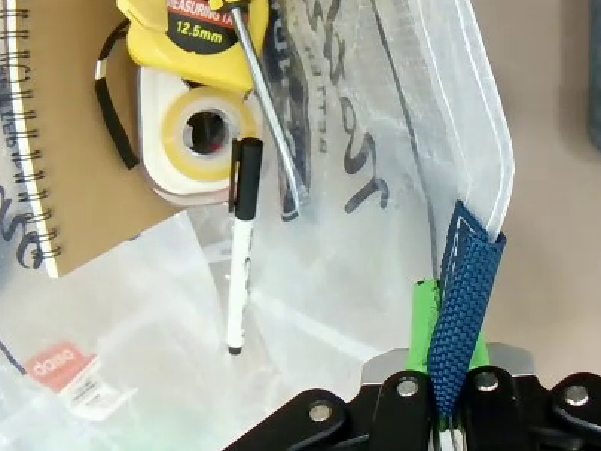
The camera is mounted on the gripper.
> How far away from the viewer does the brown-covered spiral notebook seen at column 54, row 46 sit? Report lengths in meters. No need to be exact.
0.19
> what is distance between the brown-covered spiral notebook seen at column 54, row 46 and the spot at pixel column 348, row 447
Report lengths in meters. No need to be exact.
0.18
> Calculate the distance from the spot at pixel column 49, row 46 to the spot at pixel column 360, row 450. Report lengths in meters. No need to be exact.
0.18
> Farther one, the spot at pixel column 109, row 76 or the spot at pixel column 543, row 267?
spot at pixel column 543, row 267
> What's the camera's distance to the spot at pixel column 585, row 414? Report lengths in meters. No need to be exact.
0.09
